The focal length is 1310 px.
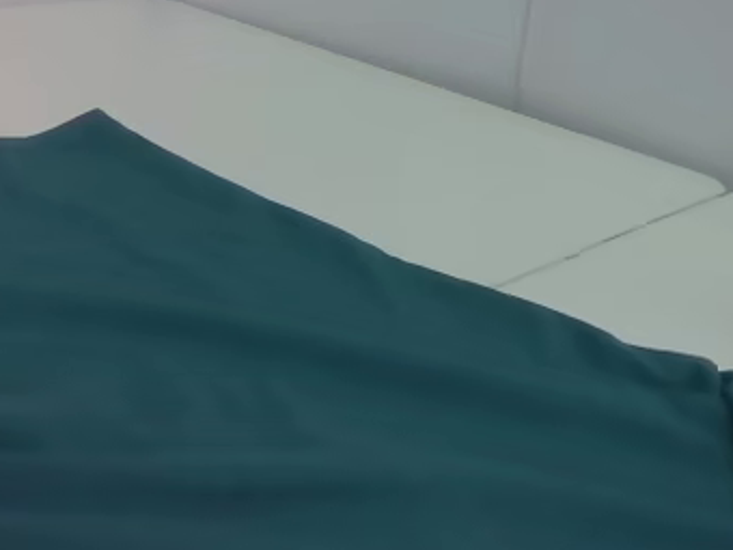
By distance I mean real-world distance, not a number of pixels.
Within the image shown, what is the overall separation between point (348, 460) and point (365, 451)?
0.035ft

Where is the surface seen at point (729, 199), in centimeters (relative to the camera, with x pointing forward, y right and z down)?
(83.4, 23.3, -4.8)

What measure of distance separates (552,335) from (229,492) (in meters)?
0.193

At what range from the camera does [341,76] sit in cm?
99.6

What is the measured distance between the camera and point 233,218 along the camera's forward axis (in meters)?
0.678

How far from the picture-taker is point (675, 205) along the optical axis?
806 millimetres

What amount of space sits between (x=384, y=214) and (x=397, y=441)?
0.260 meters

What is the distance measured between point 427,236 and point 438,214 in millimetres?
38

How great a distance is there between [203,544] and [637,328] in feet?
0.907

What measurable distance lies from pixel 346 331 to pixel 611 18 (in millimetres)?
441

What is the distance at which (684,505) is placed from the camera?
470mm

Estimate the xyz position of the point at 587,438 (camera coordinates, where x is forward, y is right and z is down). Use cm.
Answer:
(50.5, 8.5, 6.3)

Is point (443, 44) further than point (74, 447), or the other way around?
point (443, 44)

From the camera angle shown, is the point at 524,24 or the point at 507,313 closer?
the point at 507,313

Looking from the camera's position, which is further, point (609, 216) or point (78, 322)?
point (609, 216)

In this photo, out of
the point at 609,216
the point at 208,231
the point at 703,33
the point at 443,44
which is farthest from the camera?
the point at 443,44

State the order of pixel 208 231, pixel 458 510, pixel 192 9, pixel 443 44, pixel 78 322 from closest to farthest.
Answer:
pixel 458 510 < pixel 78 322 < pixel 208 231 < pixel 443 44 < pixel 192 9

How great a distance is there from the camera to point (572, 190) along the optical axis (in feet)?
2.651

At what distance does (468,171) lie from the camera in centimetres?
81.9

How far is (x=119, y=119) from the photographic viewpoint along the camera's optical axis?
2.716 feet

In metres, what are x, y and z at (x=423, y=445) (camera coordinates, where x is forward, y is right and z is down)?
(0.485, 0.021, 0.062)

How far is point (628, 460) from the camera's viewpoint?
495mm

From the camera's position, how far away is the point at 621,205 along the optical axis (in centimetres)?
79.3
